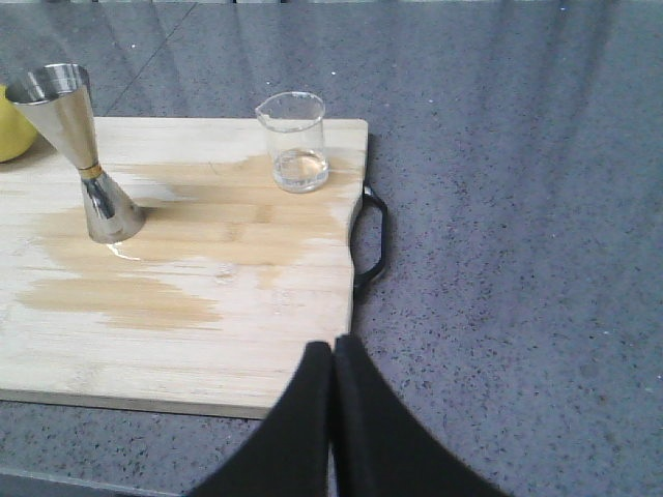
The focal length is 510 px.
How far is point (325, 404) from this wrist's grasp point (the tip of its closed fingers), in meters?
0.032

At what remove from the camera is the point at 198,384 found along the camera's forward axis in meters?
0.281

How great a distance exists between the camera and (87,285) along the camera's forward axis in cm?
33.8

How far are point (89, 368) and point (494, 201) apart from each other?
0.992 feet

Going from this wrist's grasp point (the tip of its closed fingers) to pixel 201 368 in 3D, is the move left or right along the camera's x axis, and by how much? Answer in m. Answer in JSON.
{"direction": "left", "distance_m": 0.076}

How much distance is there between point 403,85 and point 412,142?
3.98 inches

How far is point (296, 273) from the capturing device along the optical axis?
33.3cm

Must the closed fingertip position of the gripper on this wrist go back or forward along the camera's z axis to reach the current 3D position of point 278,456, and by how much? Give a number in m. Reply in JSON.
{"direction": "back", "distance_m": 0.047}

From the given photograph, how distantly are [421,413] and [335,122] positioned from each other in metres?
0.270

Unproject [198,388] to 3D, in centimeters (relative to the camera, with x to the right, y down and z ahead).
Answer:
(-7.5, 8.3, 27.9)

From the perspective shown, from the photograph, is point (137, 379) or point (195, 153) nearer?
point (137, 379)

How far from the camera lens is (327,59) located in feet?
1.893

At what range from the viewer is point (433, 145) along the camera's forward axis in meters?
0.452

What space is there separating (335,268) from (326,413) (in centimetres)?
24.9

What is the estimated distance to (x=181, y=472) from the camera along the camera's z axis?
0.869 feet

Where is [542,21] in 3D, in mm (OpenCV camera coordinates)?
(246, -257, 608)

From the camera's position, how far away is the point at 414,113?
0.490m

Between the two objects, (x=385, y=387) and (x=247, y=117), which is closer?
(x=385, y=387)

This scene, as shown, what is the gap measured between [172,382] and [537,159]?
332mm

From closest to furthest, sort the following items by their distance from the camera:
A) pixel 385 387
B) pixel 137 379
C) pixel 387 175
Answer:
pixel 385 387, pixel 137 379, pixel 387 175

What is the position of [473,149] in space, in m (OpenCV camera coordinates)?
(0.121, -0.077, 0.445)

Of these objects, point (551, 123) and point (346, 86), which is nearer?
point (551, 123)

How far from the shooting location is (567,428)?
0.269 meters

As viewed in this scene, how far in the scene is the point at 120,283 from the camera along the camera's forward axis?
0.337 meters

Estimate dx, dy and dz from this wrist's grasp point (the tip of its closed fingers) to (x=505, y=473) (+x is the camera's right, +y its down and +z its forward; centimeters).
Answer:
(8.4, 8.6, 13.8)

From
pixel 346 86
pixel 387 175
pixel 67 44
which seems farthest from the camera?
pixel 67 44
